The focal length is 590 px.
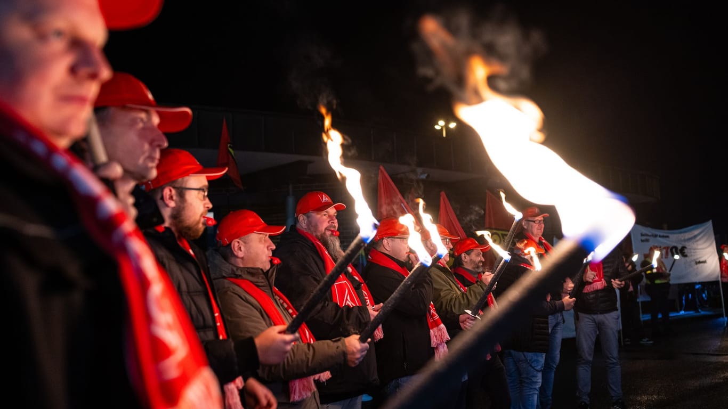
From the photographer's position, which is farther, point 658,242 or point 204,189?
point 658,242

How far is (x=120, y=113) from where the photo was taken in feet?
7.19

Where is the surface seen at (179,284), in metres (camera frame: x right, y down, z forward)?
(-0.91, 0.39, 2.92)

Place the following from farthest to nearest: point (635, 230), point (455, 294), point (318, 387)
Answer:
point (635, 230) → point (455, 294) → point (318, 387)

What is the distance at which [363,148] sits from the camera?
18609 mm

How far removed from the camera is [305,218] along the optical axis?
561 centimetres

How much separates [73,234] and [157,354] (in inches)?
9.6

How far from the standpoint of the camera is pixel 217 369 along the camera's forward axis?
261cm

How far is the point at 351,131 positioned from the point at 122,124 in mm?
16281

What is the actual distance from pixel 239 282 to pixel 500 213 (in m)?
10.5

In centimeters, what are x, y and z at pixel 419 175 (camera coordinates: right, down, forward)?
(197, -104, 2111)

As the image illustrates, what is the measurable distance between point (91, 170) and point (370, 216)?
131 centimetres

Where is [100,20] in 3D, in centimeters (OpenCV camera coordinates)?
(-57, -40, 129)

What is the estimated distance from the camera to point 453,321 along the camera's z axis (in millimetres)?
6832

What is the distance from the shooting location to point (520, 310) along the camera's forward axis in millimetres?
1154

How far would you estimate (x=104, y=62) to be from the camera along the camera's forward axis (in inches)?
48.4

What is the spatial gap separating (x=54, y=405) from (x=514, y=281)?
282 inches

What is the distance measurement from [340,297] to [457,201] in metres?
19.1

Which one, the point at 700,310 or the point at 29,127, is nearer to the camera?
the point at 29,127

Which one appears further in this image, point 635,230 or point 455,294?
point 635,230

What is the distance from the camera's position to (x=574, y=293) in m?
8.01

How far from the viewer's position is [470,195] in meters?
24.1

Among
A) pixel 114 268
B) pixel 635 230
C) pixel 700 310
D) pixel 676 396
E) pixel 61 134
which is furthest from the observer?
pixel 700 310
